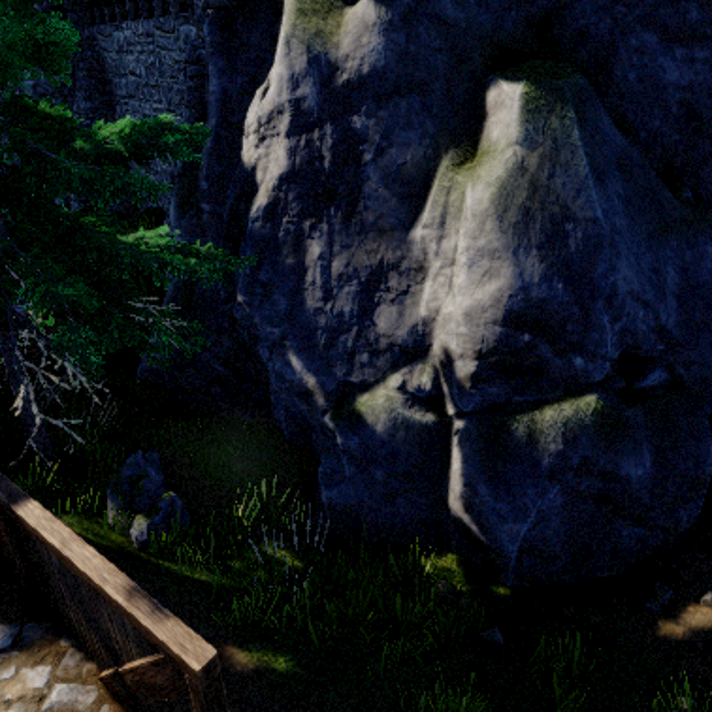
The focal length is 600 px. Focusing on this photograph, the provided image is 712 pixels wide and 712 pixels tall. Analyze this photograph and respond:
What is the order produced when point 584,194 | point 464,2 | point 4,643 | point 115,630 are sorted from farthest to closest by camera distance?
point 464,2 > point 584,194 > point 4,643 > point 115,630

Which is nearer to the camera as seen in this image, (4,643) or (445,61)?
(4,643)

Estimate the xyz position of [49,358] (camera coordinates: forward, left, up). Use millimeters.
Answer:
(12088, 5885, 33)

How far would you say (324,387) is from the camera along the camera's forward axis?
29.4 ft

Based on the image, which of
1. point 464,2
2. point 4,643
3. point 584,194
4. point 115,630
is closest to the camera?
point 115,630

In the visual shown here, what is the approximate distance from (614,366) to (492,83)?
411cm

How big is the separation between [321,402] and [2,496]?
4.31 m

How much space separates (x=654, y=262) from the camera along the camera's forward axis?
768cm

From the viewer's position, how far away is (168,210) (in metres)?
13.3

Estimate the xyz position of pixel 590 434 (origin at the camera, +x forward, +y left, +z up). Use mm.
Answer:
(7507, -2885, -913)

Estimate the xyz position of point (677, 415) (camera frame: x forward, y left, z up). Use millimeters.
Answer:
(7846, -4169, -729)

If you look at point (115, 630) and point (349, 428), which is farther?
point (349, 428)

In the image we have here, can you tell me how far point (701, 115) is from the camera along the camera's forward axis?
8.54 m

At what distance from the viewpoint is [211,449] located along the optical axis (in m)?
10.7

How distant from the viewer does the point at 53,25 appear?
582cm

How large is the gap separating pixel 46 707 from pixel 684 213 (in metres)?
9.11

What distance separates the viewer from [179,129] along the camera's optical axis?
8.25 meters

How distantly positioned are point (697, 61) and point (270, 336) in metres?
7.80

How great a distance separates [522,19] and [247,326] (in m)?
6.63

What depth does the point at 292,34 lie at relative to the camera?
865 centimetres

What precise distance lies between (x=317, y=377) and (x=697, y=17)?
7.98m

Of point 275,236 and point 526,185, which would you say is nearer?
point 526,185

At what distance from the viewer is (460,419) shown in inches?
323
